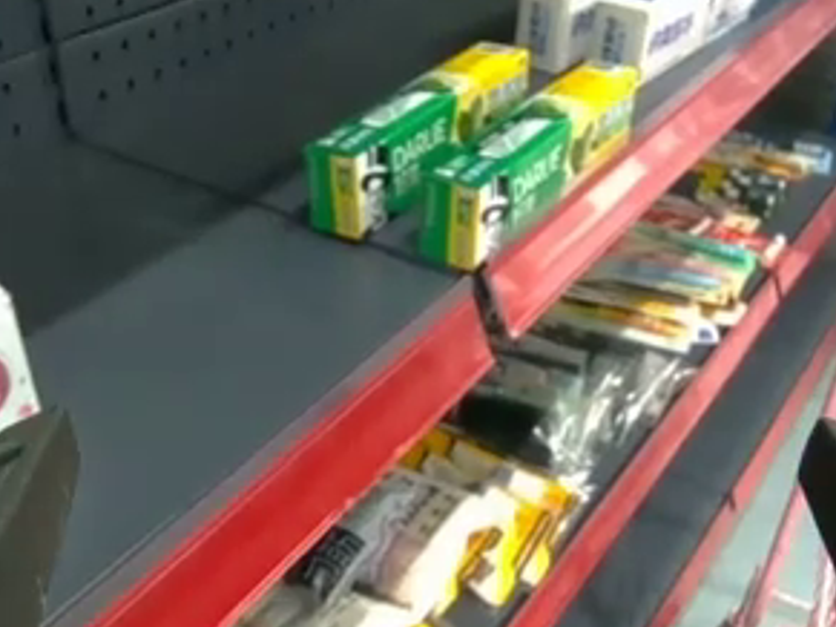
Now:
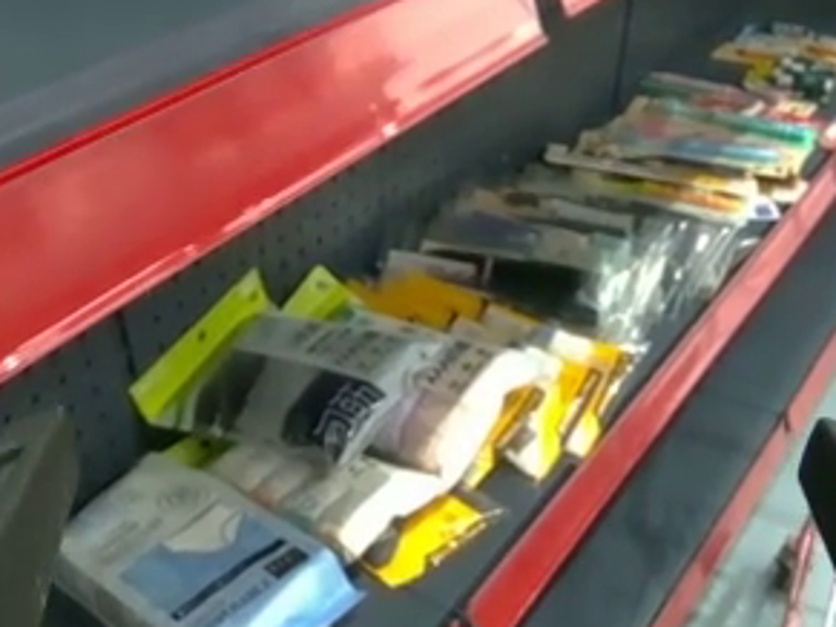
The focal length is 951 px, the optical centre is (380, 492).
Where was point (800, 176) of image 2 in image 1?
[739, 300]
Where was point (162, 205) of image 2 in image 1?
[219, 587]
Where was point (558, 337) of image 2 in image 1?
[516, 477]
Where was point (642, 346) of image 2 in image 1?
[587, 486]
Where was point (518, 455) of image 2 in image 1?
[479, 586]
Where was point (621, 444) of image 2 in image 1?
[571, 568]
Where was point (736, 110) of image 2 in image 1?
[687, 227]
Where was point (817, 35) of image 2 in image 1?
[764, 144]
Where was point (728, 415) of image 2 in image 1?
[677, 497]
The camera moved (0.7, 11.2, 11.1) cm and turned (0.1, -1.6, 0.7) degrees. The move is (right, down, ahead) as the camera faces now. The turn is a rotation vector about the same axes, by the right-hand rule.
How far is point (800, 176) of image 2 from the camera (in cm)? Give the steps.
Same point in image 1: (739, 300)
Lens distortion: small
Without the rotation = (739, 300) rotated by (-0.1, 1.6, -0.7) degrees = (767, 295)
Parallax in y = 295 - 176 = 119 px
Pixels from centre = 295 - 492 = -197 px
Depth = (focal length * move down - pixels from centre * move ahead) / parallax = (951 * 11.2 - (-197) * 11.1) / 119 = (10651.2 - (-2186.7)) / 119 = 12837.9 / 119 = 107.9 cm
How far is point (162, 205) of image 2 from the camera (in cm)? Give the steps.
Same point in image 1: (219, 587)
Lens distortion: small
Without the rotation = (219, 587) rotated by (-0.1, 1.6, -0.7) degrees = (247, 590)
Parallax in y = 590 - 205 = 385 px
Pixels from centre = 590 - 492 = 98 px
Depth = (focal length * move down - pixels from centre * move ahead) / parallax = (951 * 11.2 - 98 * 11.1) / 385 = (10651.2 - 1087.8) / 385 = 9563.4 / 385 = 24.8 cm
